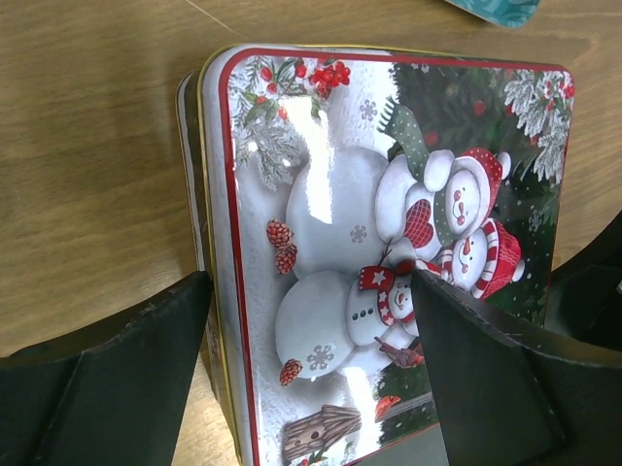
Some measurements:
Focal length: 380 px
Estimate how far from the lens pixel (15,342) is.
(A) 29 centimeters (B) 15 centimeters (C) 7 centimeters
(B)
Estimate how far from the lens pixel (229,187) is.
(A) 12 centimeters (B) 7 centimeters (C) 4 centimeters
(A)
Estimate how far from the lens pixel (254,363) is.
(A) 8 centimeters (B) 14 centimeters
(B)
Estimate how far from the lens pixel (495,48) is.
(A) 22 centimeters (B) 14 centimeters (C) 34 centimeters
(A)
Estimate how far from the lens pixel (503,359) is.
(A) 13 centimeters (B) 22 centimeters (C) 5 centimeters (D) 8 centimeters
(D)
